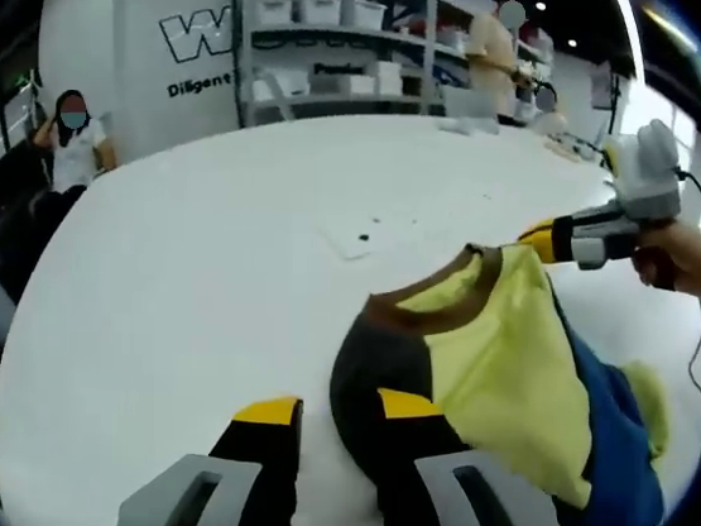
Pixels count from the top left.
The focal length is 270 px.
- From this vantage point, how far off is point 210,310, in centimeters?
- around 18.3 centimeters
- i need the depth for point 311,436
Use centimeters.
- around 12.3 centimeters
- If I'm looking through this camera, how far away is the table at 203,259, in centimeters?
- around 22.7 centimeters
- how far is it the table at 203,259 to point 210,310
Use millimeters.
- around 67 millimeters
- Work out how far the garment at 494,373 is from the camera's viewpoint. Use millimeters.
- around 133 millimeters
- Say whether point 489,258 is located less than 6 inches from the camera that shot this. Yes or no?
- no
